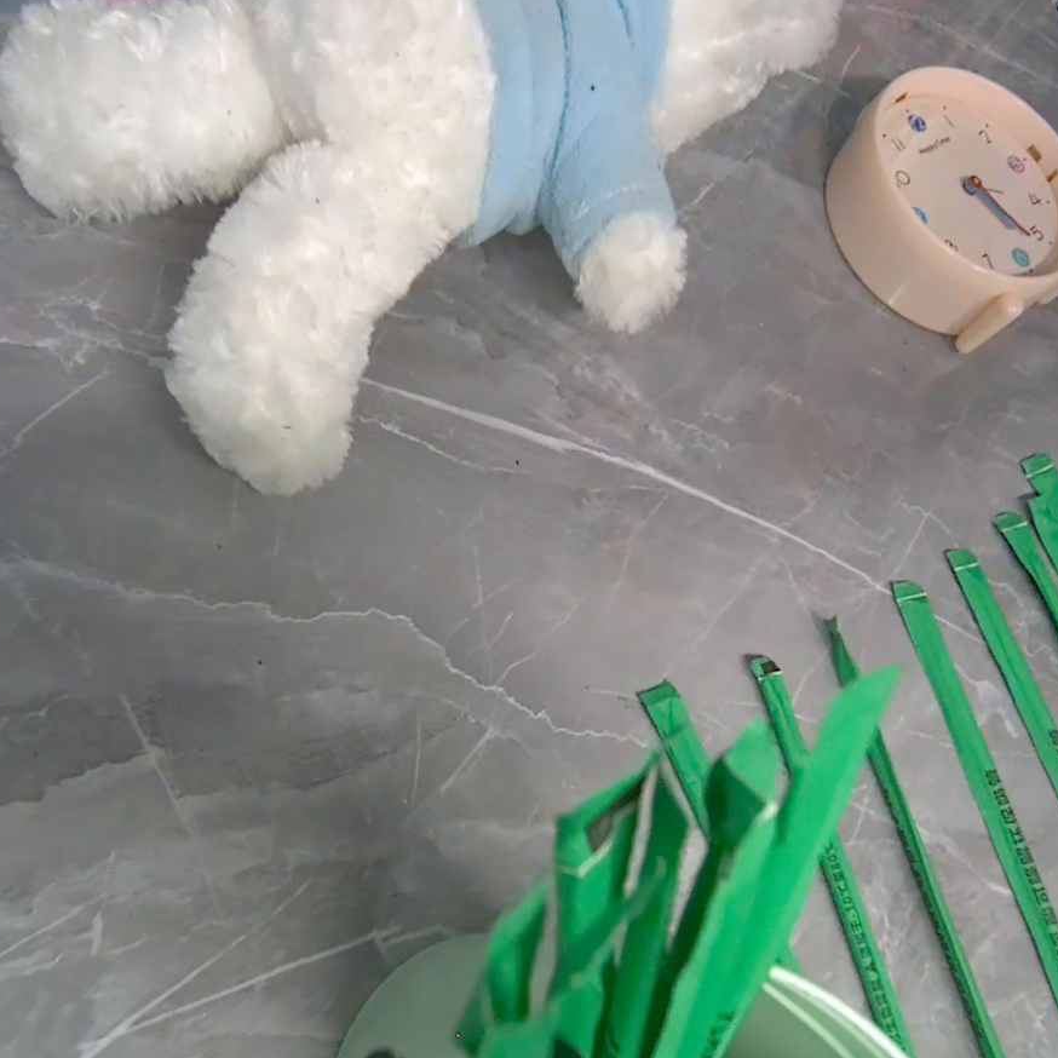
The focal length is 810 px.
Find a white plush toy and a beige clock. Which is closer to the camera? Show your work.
White plush toy: pixel (366, 86), depth: about 25.7 cm
Beige clock: pixel (962, 222), depth: about 39.4 cm
Comparison: 25.7 < 39.4
Answer: white plush toy
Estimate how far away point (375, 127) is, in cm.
26.2
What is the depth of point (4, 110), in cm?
28.1
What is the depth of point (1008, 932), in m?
0.316
